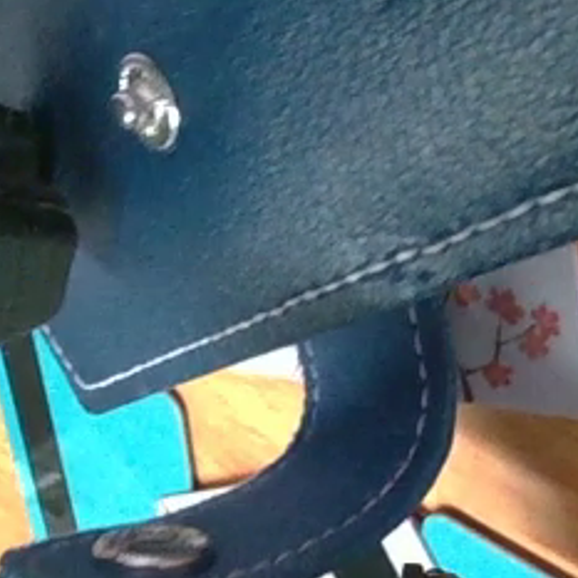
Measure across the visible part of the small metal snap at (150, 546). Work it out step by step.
Real size ≈ 1.0 cm
Edge pixels: (93, 546), (209, 546)
Apparent size = 209 - 93 = 116 px
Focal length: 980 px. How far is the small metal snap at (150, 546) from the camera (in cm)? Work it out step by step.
Depth = focal length × real size / apparent size = 980 × 1.0 / 116 = 8.4 cm
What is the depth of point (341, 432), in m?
0.101
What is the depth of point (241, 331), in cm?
9.4
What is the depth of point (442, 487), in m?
0.109
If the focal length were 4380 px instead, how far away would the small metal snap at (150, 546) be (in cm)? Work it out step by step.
Depth = focal length × real size / apparent size = 4380 × 1.0 / 116 = 37.8 cm
